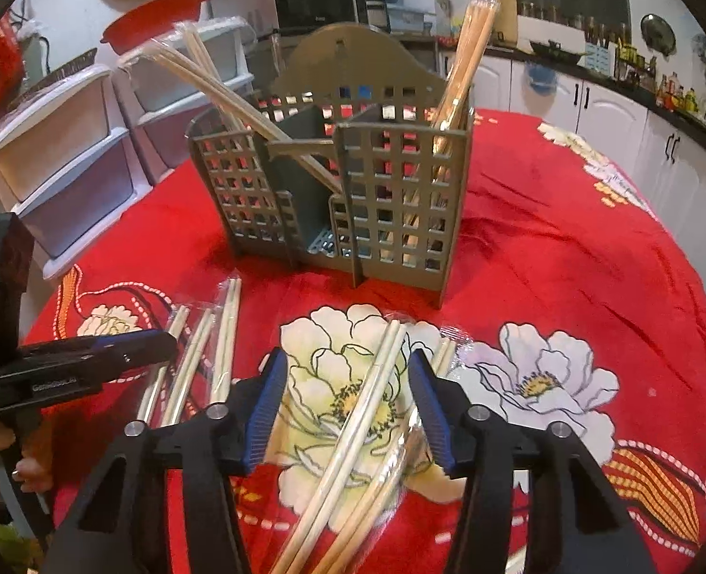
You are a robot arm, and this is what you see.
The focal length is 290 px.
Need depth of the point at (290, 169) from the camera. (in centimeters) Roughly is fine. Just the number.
16
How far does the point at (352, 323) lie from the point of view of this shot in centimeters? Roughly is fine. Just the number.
17
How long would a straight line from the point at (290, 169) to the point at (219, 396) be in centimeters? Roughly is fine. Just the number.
14
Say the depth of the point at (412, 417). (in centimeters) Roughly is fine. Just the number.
13
